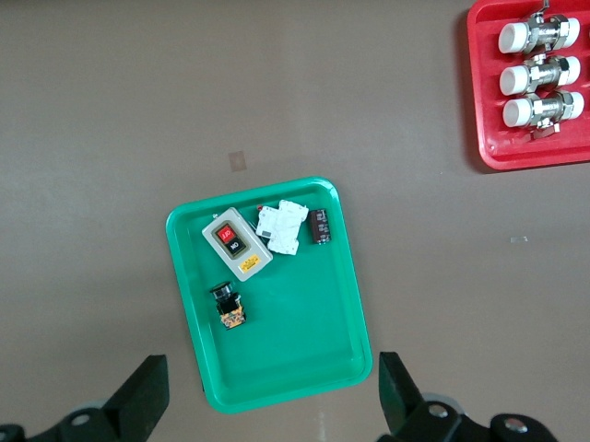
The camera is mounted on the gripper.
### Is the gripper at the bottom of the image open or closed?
The gripper is open, with its two black fingers set well apart.

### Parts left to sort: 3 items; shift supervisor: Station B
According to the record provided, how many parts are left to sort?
3 items

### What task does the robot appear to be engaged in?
The robot appears to be sorting or picking small parts that are placed in trays.

### What's the distance to the point at column 21, row 106 from the camera position, in centimetres?
The range from the camera to the point at column 21, row 106 is 53.4 centimetres.

### What's the depth of the point at column 542, row 400 in this frame, in centimetres?
From the lens, the point at column 542, row 400 is about 60.2 centimetres away.

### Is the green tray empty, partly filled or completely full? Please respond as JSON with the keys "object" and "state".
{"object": "green tray", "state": "partly filled"}

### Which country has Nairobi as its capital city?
Nairobi is the capital city of Kenya.

